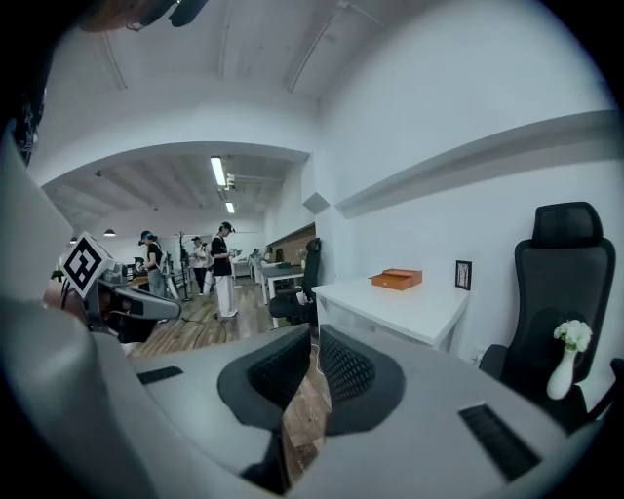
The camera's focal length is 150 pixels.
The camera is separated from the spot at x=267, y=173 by 146.4 in.
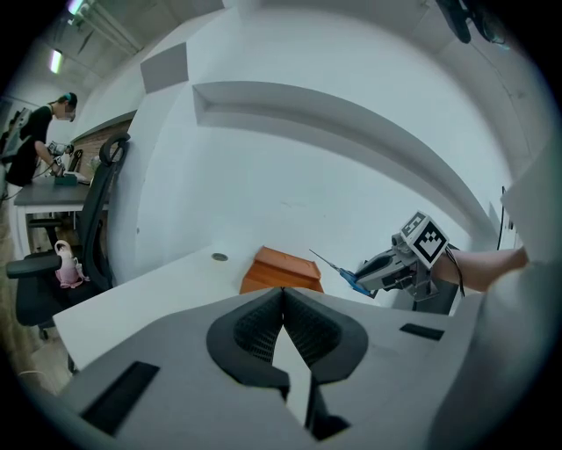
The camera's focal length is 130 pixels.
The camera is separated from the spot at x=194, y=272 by 14.3 in.
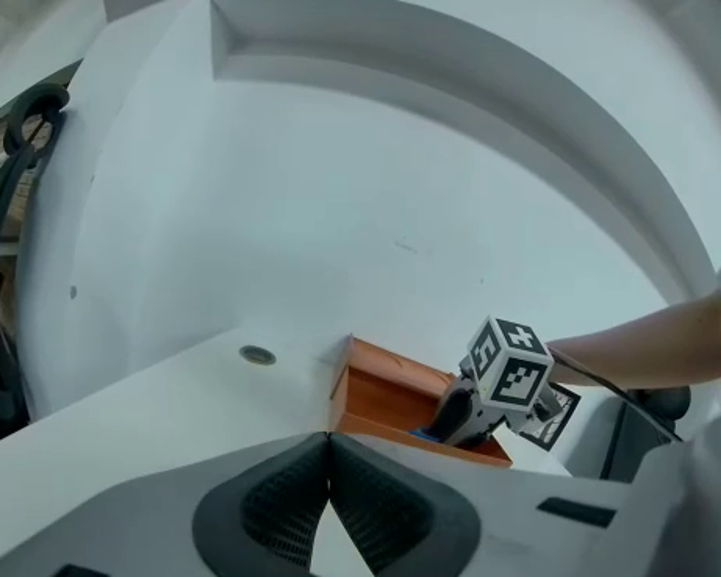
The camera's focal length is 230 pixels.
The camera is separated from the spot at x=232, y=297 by 19.2 in.
